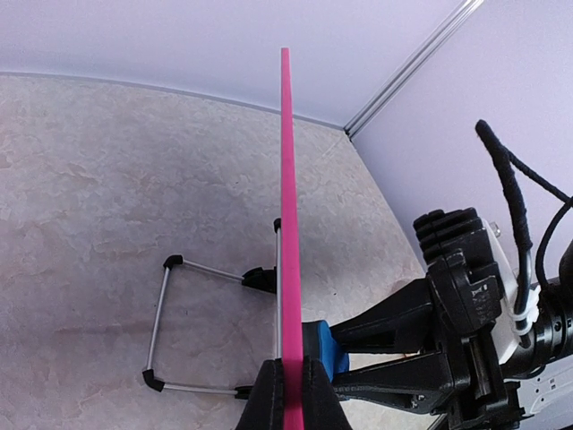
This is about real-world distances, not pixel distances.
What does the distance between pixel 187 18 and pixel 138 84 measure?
155 mm

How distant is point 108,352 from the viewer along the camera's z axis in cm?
25.5

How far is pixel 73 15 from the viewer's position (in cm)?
34.7

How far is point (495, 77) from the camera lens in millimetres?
584

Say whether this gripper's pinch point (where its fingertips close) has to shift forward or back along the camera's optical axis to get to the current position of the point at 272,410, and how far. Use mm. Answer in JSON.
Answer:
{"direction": "back", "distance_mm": 28}

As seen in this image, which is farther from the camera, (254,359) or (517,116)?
(517,116)

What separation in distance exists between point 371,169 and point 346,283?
47.1cm

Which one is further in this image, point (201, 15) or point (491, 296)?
point (201, 15)

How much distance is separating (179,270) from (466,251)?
0.325 meters

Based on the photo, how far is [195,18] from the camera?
17.99 inches

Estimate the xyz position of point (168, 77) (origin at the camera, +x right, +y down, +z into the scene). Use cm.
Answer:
(-22.7, -26.4, 53.8)

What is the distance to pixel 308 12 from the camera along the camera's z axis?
1.735 ft

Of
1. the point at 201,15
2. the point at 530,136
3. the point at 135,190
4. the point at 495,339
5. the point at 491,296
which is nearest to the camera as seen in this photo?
the point at 491,296

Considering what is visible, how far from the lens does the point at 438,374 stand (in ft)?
0.422

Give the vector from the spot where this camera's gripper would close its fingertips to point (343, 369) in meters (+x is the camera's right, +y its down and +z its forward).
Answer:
(0.033, 0.042, 0.079)

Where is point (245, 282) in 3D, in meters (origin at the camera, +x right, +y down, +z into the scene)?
(-0.053, 0.085, 0.394)

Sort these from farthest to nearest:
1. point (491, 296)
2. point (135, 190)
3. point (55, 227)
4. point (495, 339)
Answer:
point (135, 190) → point (55, 227) → point (495, 339) → point (491, 296)

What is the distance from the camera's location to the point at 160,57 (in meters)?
0.495

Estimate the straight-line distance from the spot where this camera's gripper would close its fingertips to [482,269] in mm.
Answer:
73

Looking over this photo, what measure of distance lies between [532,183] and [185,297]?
69.3 cm

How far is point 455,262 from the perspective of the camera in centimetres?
9.3

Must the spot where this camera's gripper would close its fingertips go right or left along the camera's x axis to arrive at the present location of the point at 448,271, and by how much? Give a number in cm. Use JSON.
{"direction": "right", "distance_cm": 5.2}

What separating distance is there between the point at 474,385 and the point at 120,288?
0.325 metres

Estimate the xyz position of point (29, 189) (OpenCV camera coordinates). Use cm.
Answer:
(-30.4, -3.1, 28.7)

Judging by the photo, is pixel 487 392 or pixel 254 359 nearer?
pixel 487 392

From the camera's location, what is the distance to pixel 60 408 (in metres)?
0.195

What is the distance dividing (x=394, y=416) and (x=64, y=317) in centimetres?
45.5
